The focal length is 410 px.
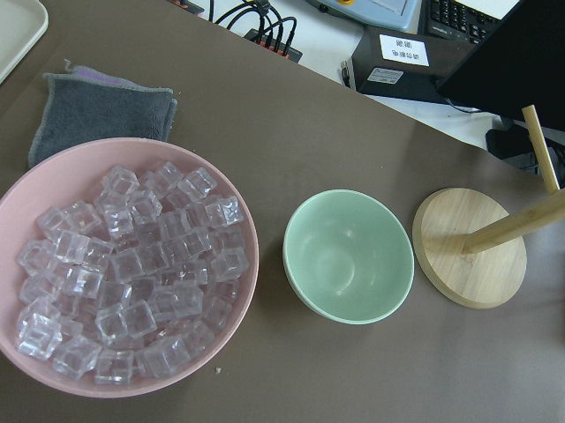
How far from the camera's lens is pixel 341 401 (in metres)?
0.40

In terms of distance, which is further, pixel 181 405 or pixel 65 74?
pixel 65 74

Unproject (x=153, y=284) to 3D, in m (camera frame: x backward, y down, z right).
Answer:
(-0.348, 0.063, -0.111)

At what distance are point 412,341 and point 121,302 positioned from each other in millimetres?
297

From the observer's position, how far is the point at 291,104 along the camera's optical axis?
51.4 cm

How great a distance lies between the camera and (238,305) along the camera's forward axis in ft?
1.04

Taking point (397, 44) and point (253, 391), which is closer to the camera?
point (253, 391)

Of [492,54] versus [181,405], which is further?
[492,54]

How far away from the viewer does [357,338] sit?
1.389ft

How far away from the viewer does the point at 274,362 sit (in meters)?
0.40

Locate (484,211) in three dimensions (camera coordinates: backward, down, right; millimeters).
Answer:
(-510, 2, 251)

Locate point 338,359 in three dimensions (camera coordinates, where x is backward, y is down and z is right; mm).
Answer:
(-411, 151, 55)

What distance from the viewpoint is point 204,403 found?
0.37 m

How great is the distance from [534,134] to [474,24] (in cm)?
52.7

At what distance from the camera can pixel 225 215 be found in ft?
1.12

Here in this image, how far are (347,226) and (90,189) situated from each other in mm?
254

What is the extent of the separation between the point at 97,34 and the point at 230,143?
20.5cm

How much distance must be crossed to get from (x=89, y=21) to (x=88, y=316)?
355 millimetres

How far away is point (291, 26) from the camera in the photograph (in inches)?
25.42

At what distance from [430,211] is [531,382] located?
0.722 ft

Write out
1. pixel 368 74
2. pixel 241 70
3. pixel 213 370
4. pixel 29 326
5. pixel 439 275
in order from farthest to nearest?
pixel 368 74
pixel 241 70
pixel 439 275
pixel 213 370
pixel 29 326

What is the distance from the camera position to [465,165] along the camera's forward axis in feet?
1.79

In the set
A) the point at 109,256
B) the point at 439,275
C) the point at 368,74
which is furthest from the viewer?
the point at 368,74
